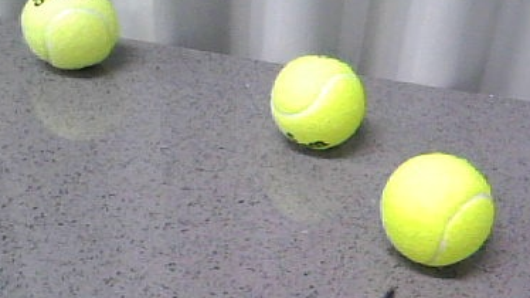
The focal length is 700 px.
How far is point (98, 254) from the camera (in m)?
0.389
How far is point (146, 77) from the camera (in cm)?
56.5
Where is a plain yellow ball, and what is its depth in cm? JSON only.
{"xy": [437, 197], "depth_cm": 38.9}
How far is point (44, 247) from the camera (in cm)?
38.8
